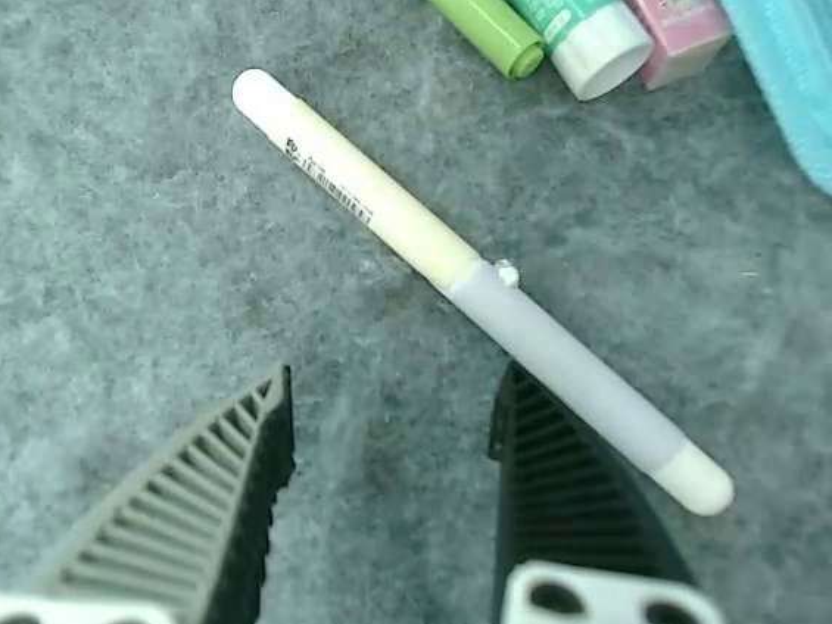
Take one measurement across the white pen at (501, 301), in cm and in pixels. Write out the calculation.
True size: about 14.6 cm
Edges: (243, 72), (728, 504)
Size in pixels = sqrt((728 - 243)^2 + (504 - 72)^2) = 649 px
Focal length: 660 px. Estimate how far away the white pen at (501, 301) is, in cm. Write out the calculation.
Distance = focal length * true size / size in pixels = 660 * 14.6 / 649 = 14.8 cm
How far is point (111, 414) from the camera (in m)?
0.155
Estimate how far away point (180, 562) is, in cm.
8.5
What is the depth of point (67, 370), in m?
0.158
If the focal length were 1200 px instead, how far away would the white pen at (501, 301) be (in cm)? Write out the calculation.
Distance = focal length * true size / size in pixels = 1200 * 14.6 / 649 = 27.0 cm
